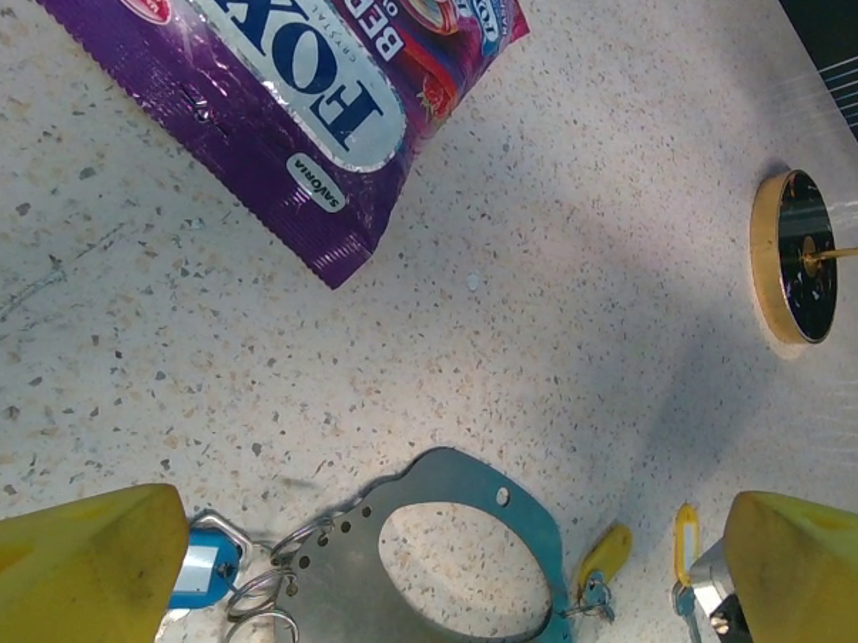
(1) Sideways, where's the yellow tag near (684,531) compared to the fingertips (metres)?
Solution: right 0.148 metres
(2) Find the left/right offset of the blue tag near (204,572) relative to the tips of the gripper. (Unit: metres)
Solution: left 0.075 metres
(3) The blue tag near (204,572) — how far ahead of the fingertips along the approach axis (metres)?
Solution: 0.044 metres
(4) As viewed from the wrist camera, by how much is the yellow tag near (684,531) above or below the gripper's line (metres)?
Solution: down 0.211 metres
